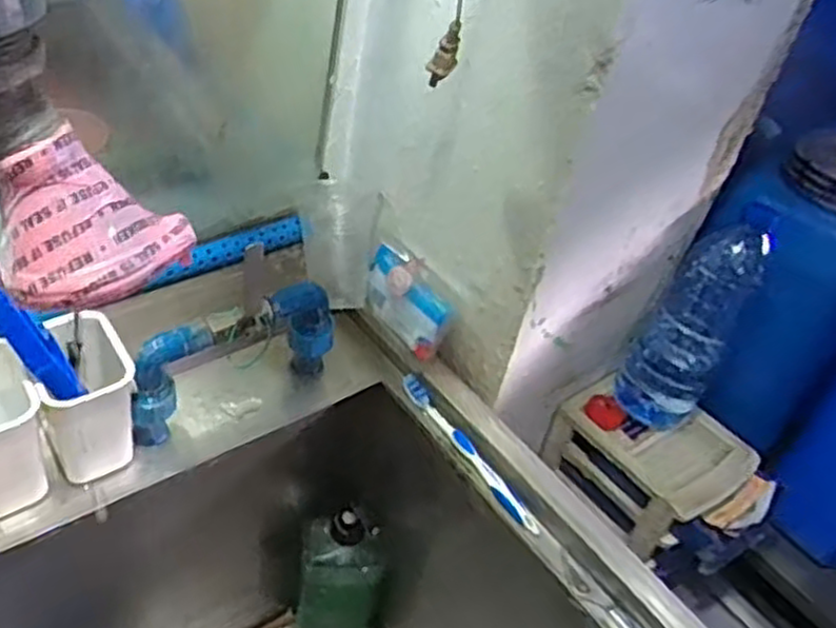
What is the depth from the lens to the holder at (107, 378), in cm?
64.2
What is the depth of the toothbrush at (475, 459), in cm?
70.1
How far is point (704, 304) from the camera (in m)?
0.758
